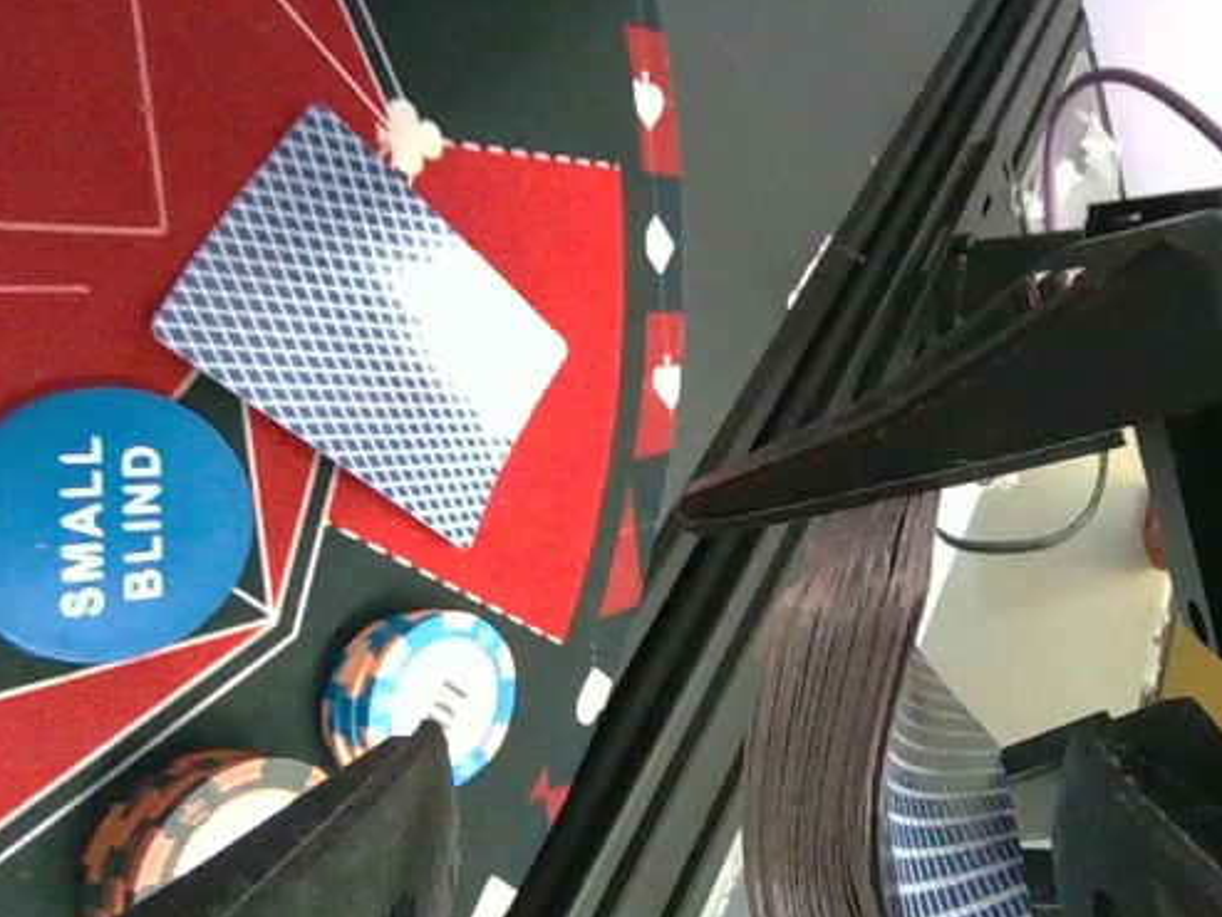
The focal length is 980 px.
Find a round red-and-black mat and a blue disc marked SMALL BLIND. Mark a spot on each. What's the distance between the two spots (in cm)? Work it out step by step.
Round red-and-black mat: pixel (105, 102), depth ≈ 17.1 cm
Blue disc marked SMALL BLIND: pixel (102, 524), depth ≈ 16.8 cm
Gap across the image ≈ 7.5 cm
Depth gap = 17.1 - 16.8 = 0.3 cm
Total distance = √(gap across the image² + depth gap²) = √(7.5² + 0.3²) = 7.5 cm
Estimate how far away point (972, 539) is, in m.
0.49
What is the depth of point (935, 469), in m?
0.12
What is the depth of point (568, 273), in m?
0.26
